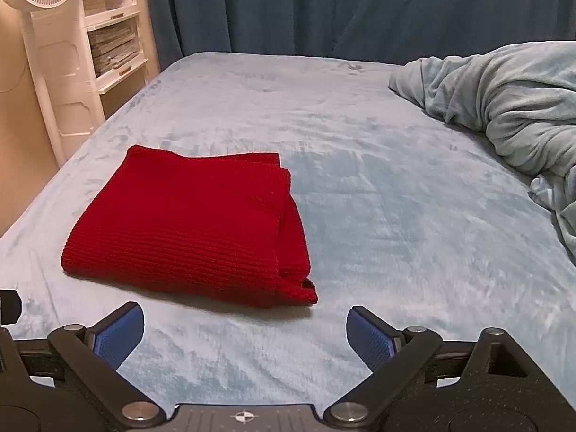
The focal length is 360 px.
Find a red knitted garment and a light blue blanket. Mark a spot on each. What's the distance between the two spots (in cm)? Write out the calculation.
Red knitted garment: at (207, 226), depth ≈ 40.9 cm
Light blue blanket: at (420, 229), depth ≈ 50.9 cm
Difference in the image plane ≈ 31.8 cm
Depth difference = 50.9 − 40.9 = 10.0 cm
Straight-line distance = √(difference in the image plane² + depth difference²) = √(31.8² + 10.0²) = 33.3 cm
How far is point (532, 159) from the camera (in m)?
0.568
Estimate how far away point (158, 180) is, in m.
0.486
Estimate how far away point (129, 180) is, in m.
0.499
